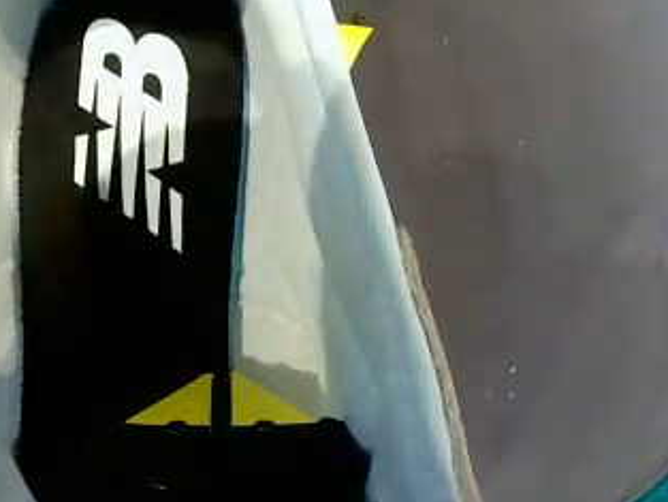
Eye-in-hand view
Relative to the camera, the black insole at column 133, row 178 sits at a depth of 3.9 in.
The picture puts the spot at column 551, row 58 at a depth of 6.9 in.
Of the spot at column 585, row 413 and the spot at column 457, row 236, the one farther from the camera is the spot at column 585, row 413.
Of the spot at column 191, row 377 and the spot at column 534, row 3, the one nearer the lens is the spot at column 191, row 377.
The range from the camera to the spot at column 504, row 300 is 6.9 in.
The real-world distance between the black insole at column 133, row 178 and the spot at column 585, row 413 is approximately 9.2 in.
